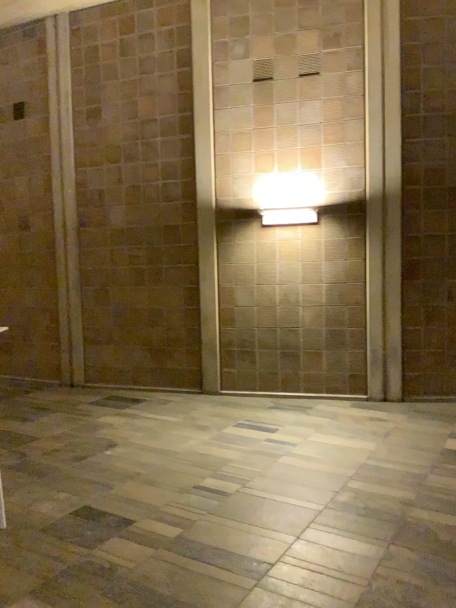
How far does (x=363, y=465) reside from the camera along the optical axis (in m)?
3.72

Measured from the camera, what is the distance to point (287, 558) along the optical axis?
2549mm

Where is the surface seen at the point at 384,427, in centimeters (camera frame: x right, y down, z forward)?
(141, 116, 451)

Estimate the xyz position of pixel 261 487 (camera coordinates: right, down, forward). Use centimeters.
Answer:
(23, 128, 341)

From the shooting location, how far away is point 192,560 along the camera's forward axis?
2.56 meters

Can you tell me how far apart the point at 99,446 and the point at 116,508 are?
114 cm

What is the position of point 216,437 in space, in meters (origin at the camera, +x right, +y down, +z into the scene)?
(-0.10, 1.23, 4.45)

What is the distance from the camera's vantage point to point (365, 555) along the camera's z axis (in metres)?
2.56

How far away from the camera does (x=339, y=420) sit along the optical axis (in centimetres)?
476

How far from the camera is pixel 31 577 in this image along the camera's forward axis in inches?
96.3

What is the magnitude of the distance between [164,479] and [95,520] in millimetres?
647

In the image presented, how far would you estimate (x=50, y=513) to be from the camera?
309 centimetres

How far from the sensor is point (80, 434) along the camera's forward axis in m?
4.52

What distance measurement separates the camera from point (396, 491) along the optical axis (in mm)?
3283
